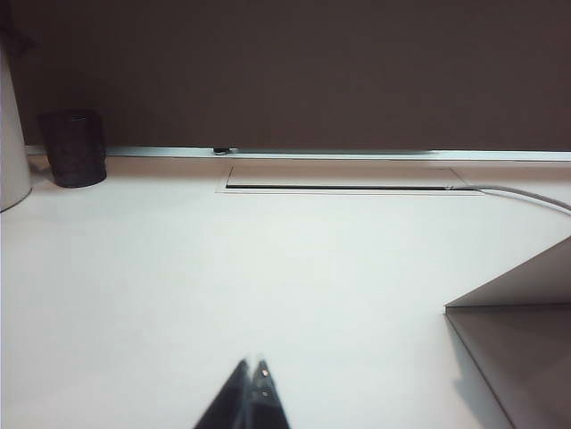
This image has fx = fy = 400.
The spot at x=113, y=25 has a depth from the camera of 61.2cm.
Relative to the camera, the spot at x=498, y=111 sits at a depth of 67.5cm.
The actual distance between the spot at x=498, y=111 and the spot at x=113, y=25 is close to 62.6cm.
